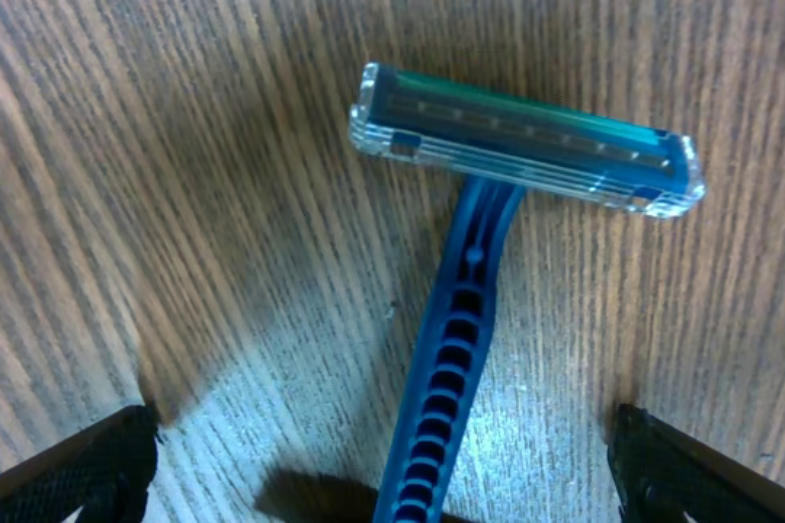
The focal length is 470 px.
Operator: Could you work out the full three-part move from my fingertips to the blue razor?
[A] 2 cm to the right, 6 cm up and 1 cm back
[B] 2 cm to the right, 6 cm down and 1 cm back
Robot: [A] 2 cm to the right, 6 cm up and 1 cm back
